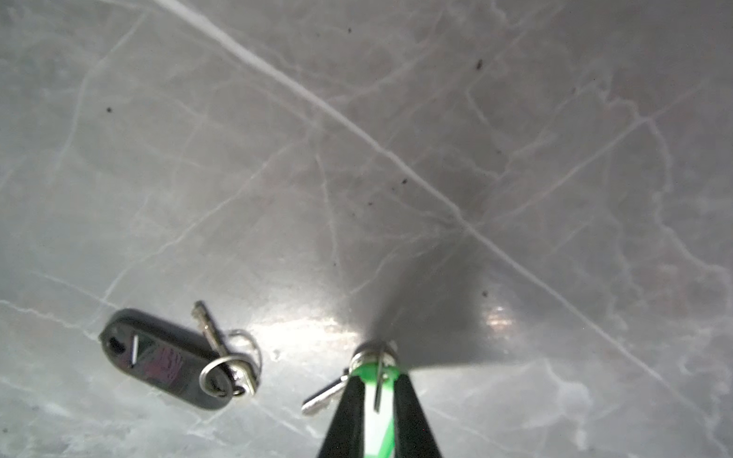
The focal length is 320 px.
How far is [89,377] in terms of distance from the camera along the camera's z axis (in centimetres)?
12.4

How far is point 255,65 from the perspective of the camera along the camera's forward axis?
8.3 centimetres

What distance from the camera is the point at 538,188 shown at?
0.274ft

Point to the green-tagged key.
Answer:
(377, 431)

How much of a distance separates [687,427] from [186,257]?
168mm

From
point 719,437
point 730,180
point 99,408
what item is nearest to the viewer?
point 730,180

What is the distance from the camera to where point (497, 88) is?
0.077 metres

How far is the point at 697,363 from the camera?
9.4cm

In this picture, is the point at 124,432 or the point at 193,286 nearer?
the point at 193,286

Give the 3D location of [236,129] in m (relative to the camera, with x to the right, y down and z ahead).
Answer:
(-0.036, -0.026, 0.089)

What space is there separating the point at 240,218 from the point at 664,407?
14.3 centimetres

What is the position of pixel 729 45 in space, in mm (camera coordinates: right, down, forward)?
(85, -41, 68)

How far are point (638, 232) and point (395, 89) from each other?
7.5cm

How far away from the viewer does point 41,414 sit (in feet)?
0.435

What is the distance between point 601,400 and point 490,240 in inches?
2.50

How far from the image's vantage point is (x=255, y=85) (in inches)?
3.32

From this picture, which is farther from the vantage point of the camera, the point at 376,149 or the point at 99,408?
the point at 99,408

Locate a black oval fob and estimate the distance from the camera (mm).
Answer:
[169,360], 111 mm

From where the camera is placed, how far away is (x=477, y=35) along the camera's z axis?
74mm
